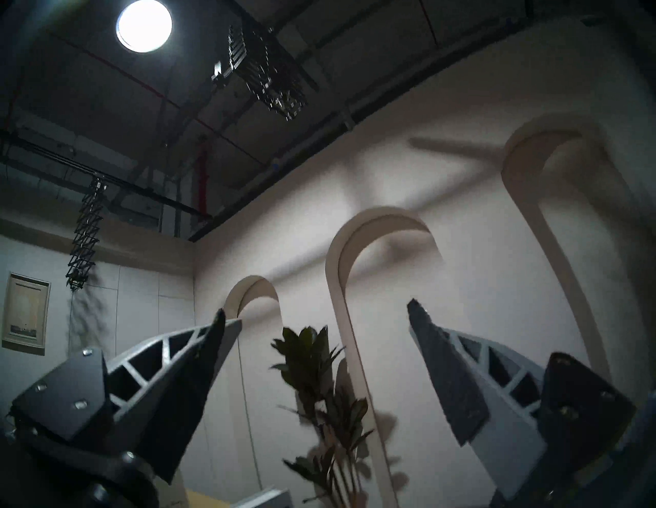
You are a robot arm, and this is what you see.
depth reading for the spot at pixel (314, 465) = 1.39 m
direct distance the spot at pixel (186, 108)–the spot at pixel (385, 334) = 3.13 m
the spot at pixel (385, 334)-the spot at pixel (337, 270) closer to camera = The spot at pixel (385, 334)
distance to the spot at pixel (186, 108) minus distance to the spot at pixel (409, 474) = 1.22 m
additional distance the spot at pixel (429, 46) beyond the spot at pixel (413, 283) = 1.14 m
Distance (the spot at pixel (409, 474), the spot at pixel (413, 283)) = 1.25 m
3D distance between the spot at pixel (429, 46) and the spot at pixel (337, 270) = 3.24 m
